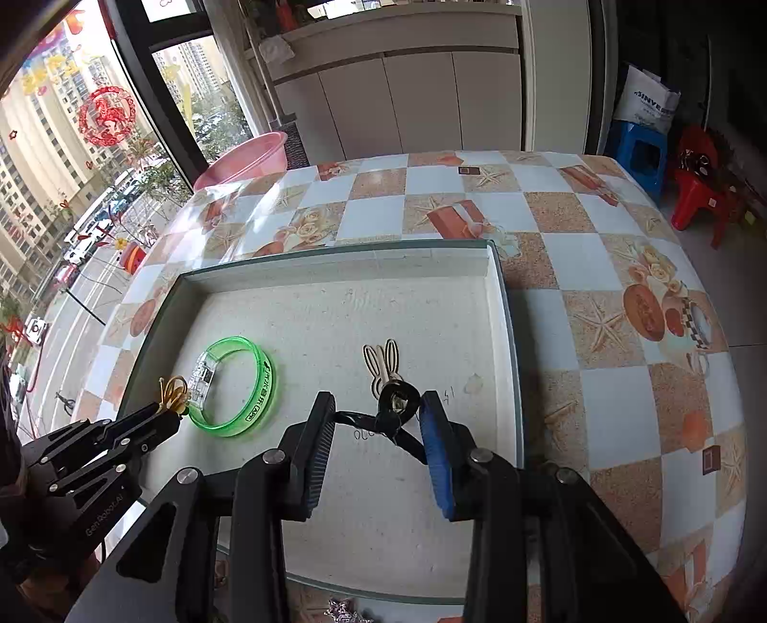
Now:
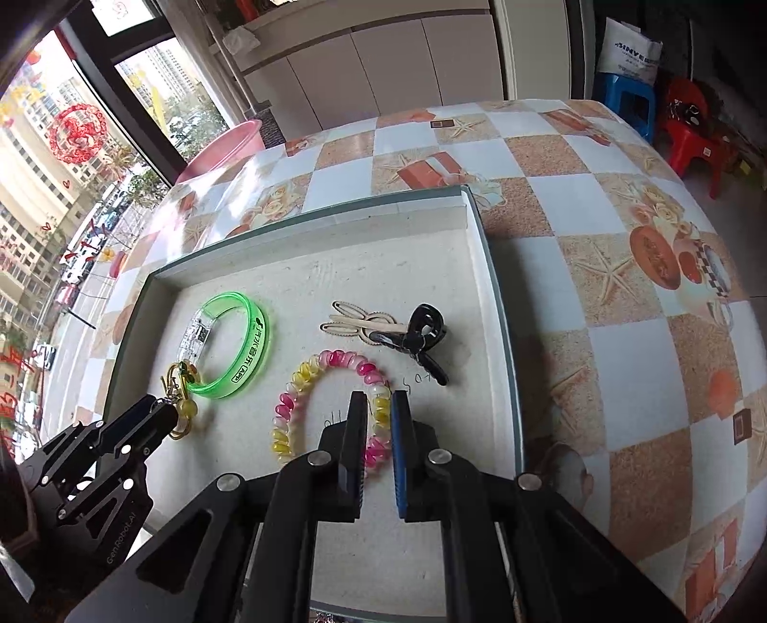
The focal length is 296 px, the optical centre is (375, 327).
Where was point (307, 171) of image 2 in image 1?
[342, 200]
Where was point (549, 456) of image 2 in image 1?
[541, 471]
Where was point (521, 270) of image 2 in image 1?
[529, 317]
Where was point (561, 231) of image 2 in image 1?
[565, 285]
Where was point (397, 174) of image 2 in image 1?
[427, 216]
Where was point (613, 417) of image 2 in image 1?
[595, 443]
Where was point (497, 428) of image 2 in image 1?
[500, 445]
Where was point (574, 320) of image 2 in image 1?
[569, 362]
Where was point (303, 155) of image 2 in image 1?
[336, 182]
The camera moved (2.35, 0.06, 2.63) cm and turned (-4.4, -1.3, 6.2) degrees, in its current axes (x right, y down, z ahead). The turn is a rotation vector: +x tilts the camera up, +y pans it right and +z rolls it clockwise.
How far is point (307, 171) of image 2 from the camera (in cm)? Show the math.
Match in image 1: (342, 200)
Lens distortion: too large to triangulate
Depth: about 27.5 cm
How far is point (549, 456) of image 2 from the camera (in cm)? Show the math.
Match in image 1: (541, 471)
Lens distortion: too large to triangulate
Depth: about 11.0 cm
